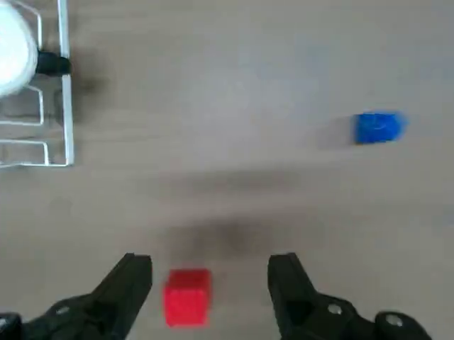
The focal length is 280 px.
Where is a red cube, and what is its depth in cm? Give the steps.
Position in the image: (186, 296)
Edges: (186, 269), (186, 326)
Apparent span = 326 - 269 = 57 px
Actual span ~ 6.7 cm
Depth = focal length * actual span / apparent span = 280 * 6.7 / 57 = 32.9 cm
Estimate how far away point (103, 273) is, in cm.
37.3
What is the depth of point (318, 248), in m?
0.354
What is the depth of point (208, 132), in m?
0.339
